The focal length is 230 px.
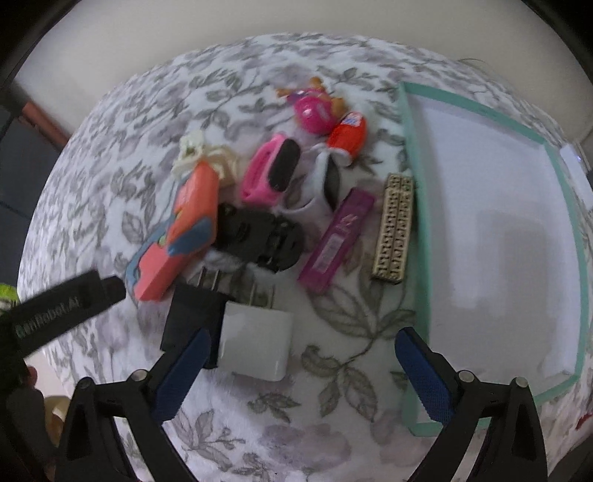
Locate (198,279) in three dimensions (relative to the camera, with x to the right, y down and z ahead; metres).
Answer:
(-0.079, 0.015, 0.163)

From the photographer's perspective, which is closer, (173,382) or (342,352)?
(173,382)

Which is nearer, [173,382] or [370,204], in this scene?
[173,382]

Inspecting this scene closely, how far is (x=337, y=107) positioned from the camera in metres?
0.156

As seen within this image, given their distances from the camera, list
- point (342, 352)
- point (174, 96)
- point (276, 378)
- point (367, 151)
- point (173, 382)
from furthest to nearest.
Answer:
1. point (174, 96)
2. point (367, 151)
3. point (342, 352)
4. point (276, 378)
5. point (173, 382)

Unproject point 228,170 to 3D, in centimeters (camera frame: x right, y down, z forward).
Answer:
(-5.8, -7.2, 16.6)

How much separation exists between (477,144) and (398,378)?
0.774 feet

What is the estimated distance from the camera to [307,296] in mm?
151

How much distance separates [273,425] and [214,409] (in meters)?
0.046

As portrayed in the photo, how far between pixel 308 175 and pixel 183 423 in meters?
0.230

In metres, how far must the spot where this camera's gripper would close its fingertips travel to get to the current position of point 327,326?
0.023

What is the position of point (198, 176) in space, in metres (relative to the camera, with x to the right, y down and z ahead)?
(-0.072, -0.060, 0.142)

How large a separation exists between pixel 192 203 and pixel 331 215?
0.316 ft

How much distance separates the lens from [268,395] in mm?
137

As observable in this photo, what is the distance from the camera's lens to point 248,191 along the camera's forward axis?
150 mm

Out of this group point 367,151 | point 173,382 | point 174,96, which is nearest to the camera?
point 173,382

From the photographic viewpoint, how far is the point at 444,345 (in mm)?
128

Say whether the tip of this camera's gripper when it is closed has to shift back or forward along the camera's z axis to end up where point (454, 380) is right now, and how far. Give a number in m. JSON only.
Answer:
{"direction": "back", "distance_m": 0.068}

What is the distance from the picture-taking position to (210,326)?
12.7 centimetres

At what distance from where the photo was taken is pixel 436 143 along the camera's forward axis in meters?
0.165

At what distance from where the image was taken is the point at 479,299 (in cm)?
13.0

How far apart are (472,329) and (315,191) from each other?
0.150m

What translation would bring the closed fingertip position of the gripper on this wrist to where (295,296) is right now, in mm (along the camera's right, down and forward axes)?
(-5, -13, 23)

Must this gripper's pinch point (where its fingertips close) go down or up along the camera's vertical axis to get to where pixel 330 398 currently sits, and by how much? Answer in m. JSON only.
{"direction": "down", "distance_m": 0.055}

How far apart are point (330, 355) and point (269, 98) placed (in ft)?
0.844

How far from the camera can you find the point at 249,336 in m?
0.124

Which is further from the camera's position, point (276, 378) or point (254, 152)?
point (254, 152)
